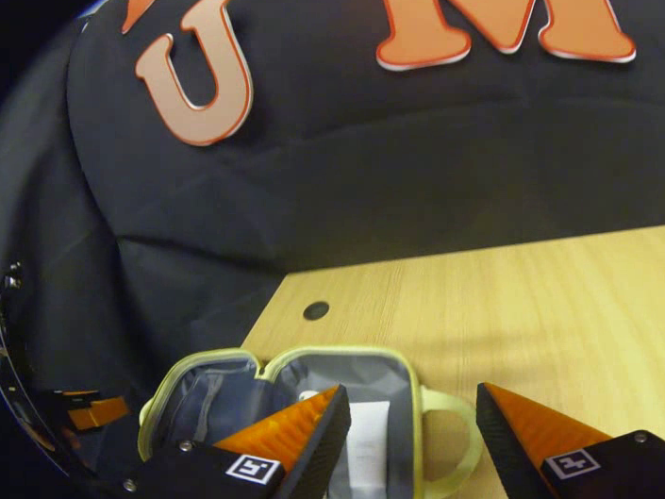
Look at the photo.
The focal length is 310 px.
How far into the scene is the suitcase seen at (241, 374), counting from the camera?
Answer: 0.389 meters
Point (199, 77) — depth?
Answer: 0.351 meters
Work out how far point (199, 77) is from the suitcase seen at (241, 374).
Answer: 0.491 meters
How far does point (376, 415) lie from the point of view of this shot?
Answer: 0.289 meters
